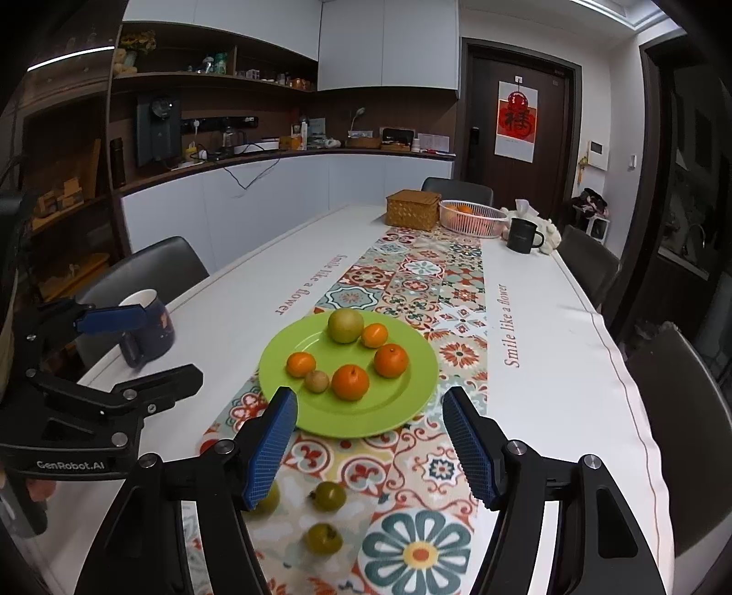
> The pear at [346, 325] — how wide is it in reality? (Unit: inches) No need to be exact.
Just about 2 inches.
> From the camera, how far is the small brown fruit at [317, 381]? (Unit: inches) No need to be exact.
12 inches or so.
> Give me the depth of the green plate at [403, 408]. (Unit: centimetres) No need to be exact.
It's 28 centimetres away.
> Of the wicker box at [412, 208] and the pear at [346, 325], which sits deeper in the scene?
My answer is the wicker box.
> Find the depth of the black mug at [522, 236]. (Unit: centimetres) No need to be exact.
Depth: 75 centimetres.
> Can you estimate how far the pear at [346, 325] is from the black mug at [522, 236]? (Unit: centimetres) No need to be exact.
Looks like 68 centimetres.
